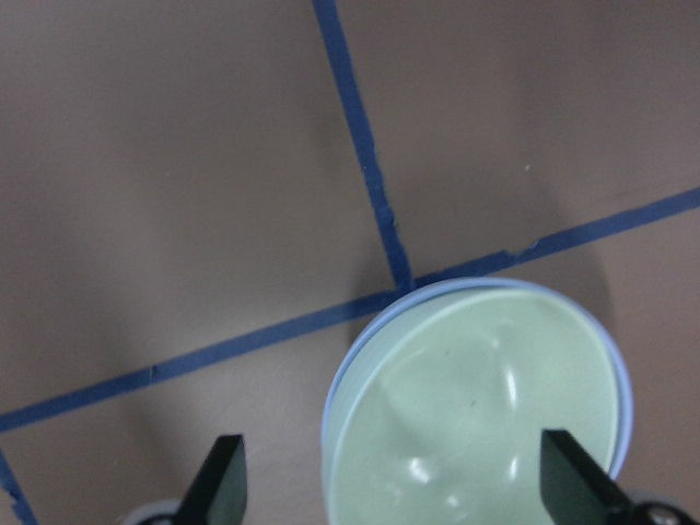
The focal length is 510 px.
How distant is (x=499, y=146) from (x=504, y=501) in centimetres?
17.6

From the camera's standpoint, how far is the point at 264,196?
0.828 ft

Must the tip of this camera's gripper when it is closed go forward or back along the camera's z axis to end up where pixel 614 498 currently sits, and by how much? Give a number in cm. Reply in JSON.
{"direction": "back", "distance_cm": 5.0}

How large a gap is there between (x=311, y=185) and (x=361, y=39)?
2.83 inches

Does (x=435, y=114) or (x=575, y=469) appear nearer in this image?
(x=575, y=469)

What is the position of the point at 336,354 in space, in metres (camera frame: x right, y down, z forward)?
(-0.009, 0.049, 0.271)

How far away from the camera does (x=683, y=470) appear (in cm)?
29.3

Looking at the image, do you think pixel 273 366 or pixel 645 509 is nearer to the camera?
pixel 645 509

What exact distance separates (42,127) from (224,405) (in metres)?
0.17

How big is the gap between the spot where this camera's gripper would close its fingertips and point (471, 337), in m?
0.10

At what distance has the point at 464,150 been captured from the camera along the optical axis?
25.0 cm

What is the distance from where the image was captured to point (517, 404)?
25.8cm

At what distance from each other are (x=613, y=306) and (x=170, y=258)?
0.23 m

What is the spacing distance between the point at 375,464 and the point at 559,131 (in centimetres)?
18.6

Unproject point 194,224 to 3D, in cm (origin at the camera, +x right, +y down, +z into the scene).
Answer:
(-7.9, -1.9, 25.4)

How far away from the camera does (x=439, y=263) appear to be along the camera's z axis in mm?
262

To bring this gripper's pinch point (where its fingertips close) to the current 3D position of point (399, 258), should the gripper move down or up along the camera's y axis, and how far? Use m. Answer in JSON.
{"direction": "up", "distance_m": 0.060}

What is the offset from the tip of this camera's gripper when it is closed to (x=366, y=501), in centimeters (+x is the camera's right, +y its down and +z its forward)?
(-0.5, 5.6, 8.1)

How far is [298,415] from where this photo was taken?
27.8cm

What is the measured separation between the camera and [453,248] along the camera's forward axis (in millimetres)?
261

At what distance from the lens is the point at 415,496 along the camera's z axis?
0.829ft

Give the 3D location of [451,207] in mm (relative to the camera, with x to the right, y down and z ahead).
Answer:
(50, -28, 256)

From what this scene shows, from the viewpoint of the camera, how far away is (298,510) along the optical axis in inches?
11.41

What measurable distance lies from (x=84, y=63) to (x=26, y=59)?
0.088 ft

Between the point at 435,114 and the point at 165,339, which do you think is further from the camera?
the point at 165,339
